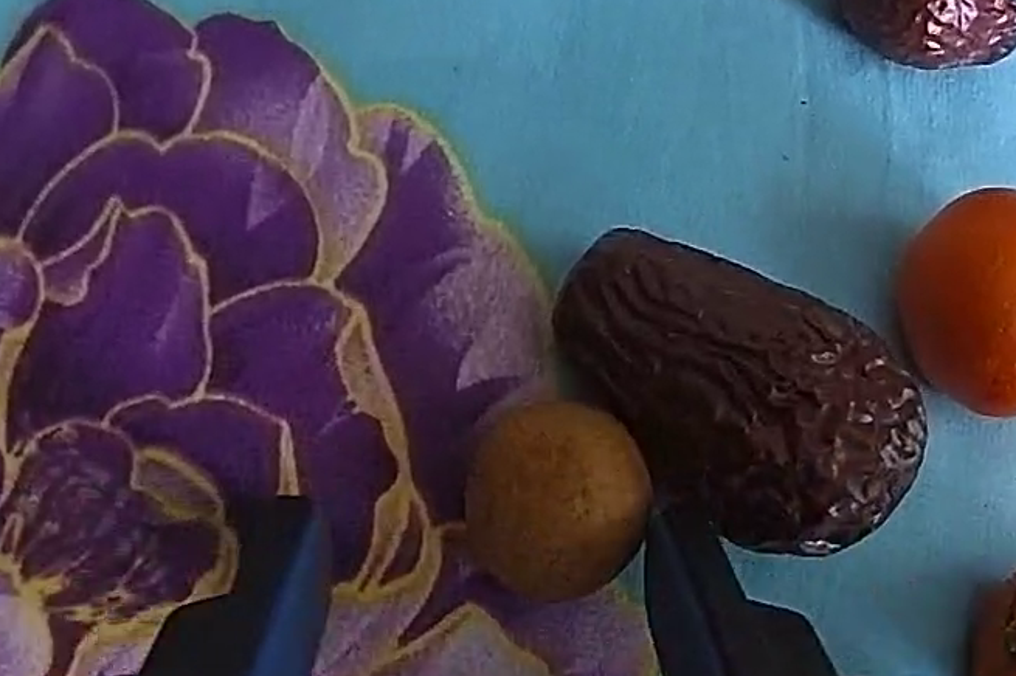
- Compare the flowered blue cloth with the small brown round fruit at x=559, y=484: which one is closer to the camera? Format: JSON
- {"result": "small brown round fruit"}
- How long would a straight line from the small brown round fruit at x=559, y=484 to the flowered blue cloth at x=42, y=22 be? (in centimetres) Round it. Format: JSON
- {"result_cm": 11}
- Does a 6 centimeters opening suffice to grasp the small brown round fruit at x=559, y=484 across its width? Format: JSON
- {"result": true}
